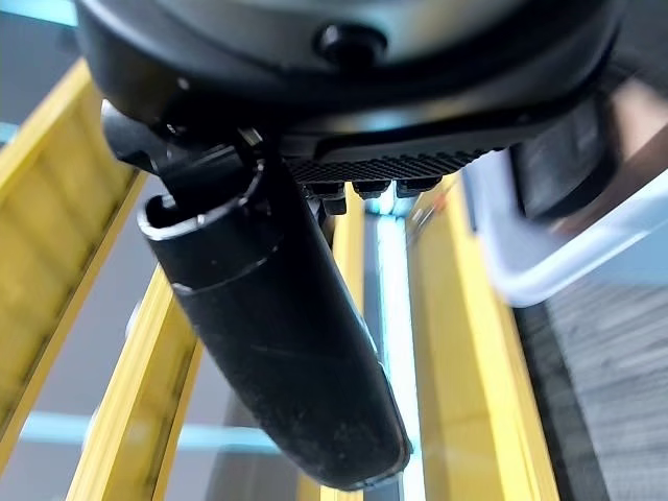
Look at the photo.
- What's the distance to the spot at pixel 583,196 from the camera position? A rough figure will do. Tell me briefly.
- From the lens, the spot at pixel 583,196 is about 36 cm away.
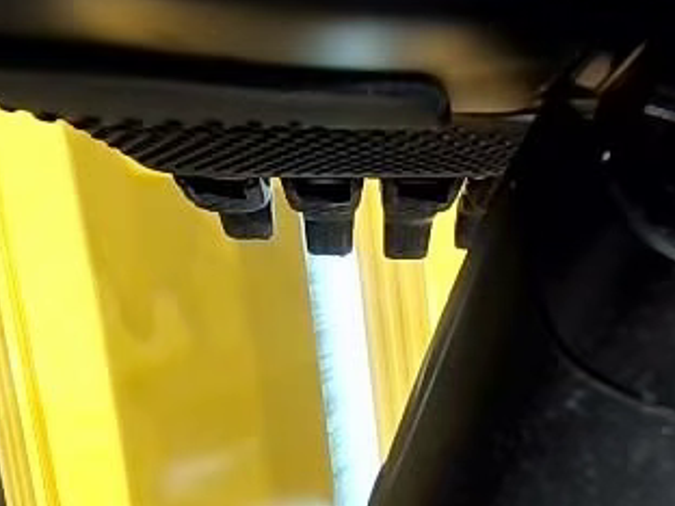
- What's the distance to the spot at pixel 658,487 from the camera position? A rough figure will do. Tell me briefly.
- From the lens, the spot at pixel 658,487 is about 6 cm away.
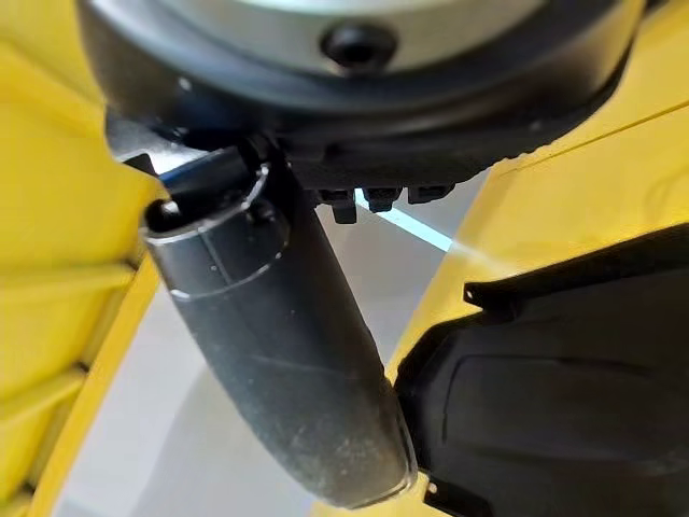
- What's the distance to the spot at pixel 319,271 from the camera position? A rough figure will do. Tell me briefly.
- From the lens, the spot at pixel 319,271 is about 6 cm away.
